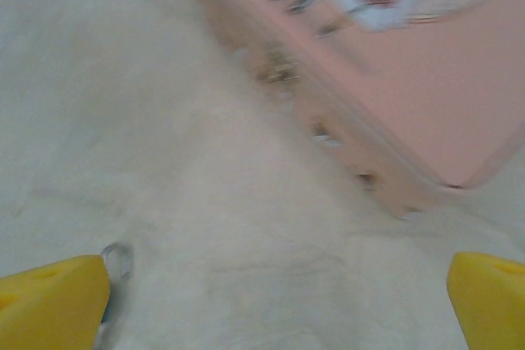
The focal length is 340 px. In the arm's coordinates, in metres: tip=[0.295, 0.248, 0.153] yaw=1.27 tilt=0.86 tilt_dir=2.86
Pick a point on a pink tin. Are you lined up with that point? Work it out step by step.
Pink tin: pixel (405, 46)
Where the gripper would land if lowered vertically: (281, 280)
Offset right in the picture ~ 0.069 m
Offset up in the picture ~ 0.115 m
Picture right, in the arm's axes = (cos(yaw), sin(yaw)) = (cos(1.27), sin(1.27)) = (0.296, 0.955)
Picture up, in the arm's axes = (-sin(yaw), cos(yaw)) = (-0.955, 0.296)
Move = offset right * picture right + offset up * picture up = 0.069 * (0.296, 0.955) + 0.115 * (-0.955, 0.296) = (-0.089, 0.100) m
Target = tip + move = (0.295, 0.248) + (-0.089, 0.100) = (0.206, 0.348) m
Length of the move = sqrt((-0.089)**2 + 0.100**2) = 0.134 m
Lined up (within 0.02 m)? 0.134 >= 0.02, so no
